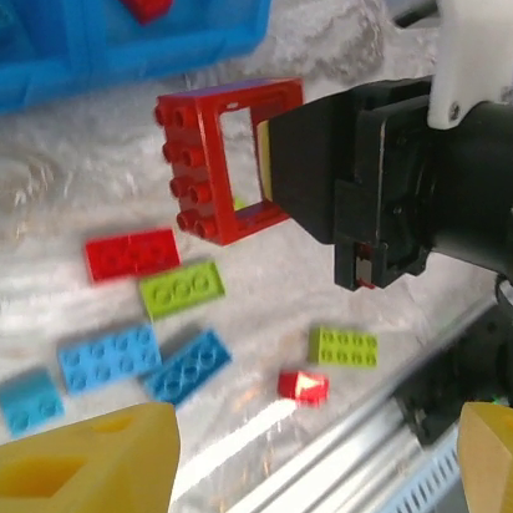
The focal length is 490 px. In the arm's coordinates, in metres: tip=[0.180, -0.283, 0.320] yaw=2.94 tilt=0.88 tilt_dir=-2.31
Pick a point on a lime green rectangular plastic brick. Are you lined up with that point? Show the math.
Lime green rectangular plastic brick: at (193, 285)
Where the gripper would land if lowered vertically: (94, 397)
Error right in the image ≈ 0.063 m
Error up in the image ≈ 0.085 m
Image right, in the arm's axes = (cos(yaw), sin(yaw)) = (cos(2.94), sin(2.94)) = (-0.980, 0.200)
Image up, in the arm's axes = (-sin(yaw), cos(yaw)) = (-0.200, -0.980)
Move = error right × image right + error up × image up = 0.063 × (-0.980, 0.200) + 0.085 × (-0.200, -0.980) = (-0.079, -0.071) m
New position = tip + move = (0.180, -0.283) + (-0.079, -0.071) = (0.101, -0.354) m
Length of the move = √((-0.079)² + (-0.071)²) = 0.106 m
Lined up (within 0.02 m)? 0.106 ≥ 0.02, so no
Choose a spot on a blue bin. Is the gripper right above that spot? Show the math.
Blue bin: at (51, 36)
Where the gripper would land if lowered vertically: (94, 397)
Error right in the image ≈ -0.062 m
Error up in the image ≈ 0.235 m
Image right, in the arm's axes = (cos(yaw), sin(yaw)) = (cos(2.94), sin(2.94)) = (-0.980, 0.200)
Image up, in the arm's axes = (-sin(yaw), cos(yaw)) = (-0.200, -0.980)
Move = error right × image right + error up × image up = -0.062 × (-0.980, 0.200) + 0.235 × (-0.200, -0.980) = (0.014, -0.243) m
New position = tip + move = (0.180, -0.283) + (0.014, -0.243) = (0.194, -0.526) m
Length of the move = √(0.014² + (-0.243)²) = 0.243 m
Lined up (within 0.02 m)? 0.243 ≥ 0.02, so no
